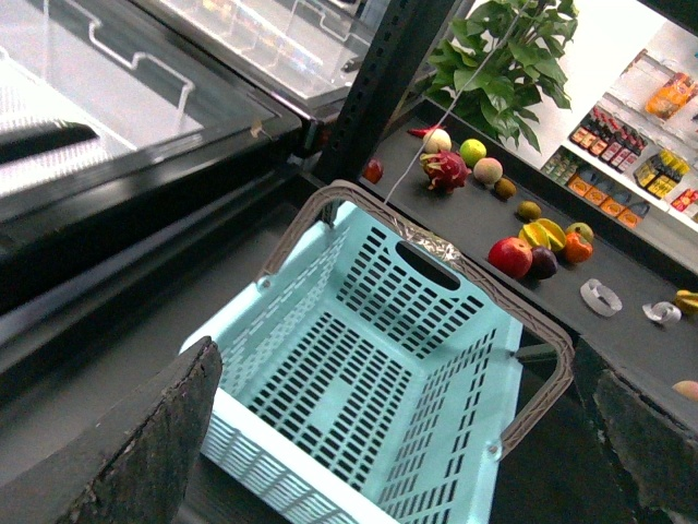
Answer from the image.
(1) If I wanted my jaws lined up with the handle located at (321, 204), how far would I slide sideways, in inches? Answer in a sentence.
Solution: The off-center distance of the handle located at (321, 204) from the gripper centerline is 1.4 inches left.
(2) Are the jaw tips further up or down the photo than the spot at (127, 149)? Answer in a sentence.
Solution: The jaw tips are further down in the photo.
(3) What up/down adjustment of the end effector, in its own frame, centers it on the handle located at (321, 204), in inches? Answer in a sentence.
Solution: The TCP, moving up or down in the end effector's frame to center on the handle located at (321, 204), needs to go 3.5 inches down.
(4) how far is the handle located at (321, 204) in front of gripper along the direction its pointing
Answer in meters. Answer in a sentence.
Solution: Moving straight along its axis, the tool tip reaches the level of the handle located at (321, 204) after 0.312 meters.
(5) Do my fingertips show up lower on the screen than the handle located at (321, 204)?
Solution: Yes.
